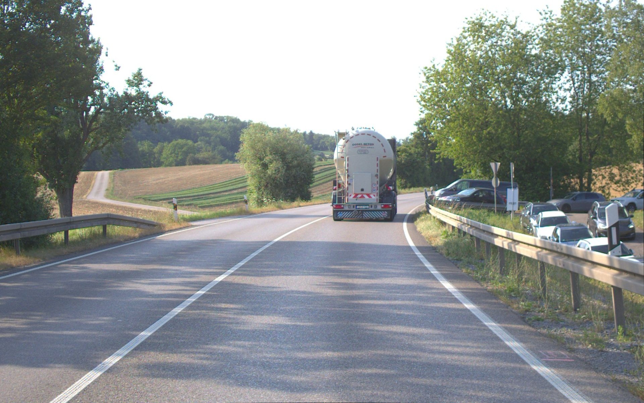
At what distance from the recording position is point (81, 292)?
16.0m

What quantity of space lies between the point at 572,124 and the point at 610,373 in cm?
7080

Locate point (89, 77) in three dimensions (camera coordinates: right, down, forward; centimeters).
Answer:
(-627, -325, 3124)

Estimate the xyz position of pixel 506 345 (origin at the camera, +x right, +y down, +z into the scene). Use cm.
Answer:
(177, 139, 1086)

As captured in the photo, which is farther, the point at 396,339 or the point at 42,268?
the point at 42,268

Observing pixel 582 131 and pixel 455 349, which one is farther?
pixel 582 131

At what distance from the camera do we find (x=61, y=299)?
15.1 m

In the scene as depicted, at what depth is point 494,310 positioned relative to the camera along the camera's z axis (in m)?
13.8

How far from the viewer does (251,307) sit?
14.2m

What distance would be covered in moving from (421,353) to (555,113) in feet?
225

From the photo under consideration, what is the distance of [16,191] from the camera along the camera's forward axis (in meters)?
29.3

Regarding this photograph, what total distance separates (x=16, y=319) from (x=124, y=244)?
15090 mm

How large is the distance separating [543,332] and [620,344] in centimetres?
79

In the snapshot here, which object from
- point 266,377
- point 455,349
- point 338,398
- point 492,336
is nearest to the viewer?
point 338,398

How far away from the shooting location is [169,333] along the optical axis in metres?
11.6

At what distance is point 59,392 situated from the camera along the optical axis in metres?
8.34

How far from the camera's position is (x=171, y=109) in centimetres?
6019

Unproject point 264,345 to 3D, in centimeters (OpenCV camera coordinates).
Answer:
(-52, 137, 1077)

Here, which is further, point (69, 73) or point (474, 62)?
point (474, 62)

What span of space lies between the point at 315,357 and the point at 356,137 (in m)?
36.7

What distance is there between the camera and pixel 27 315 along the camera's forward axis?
43.6 feet

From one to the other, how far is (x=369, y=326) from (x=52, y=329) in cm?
334

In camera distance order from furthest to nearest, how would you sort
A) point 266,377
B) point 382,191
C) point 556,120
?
point 556,120
point 382,191
point 266,377
